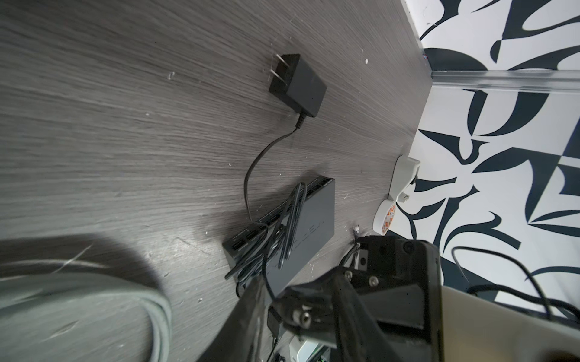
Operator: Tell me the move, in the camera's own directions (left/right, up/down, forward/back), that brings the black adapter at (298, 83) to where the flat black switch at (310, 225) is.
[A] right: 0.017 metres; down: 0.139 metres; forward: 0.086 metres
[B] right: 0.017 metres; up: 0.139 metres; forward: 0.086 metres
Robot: [A] right: 0.017 metres; down: 0.139 metres; forward: 0.086 metres
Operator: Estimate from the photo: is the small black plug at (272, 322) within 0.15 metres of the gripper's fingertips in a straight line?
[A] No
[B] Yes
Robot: [A] No
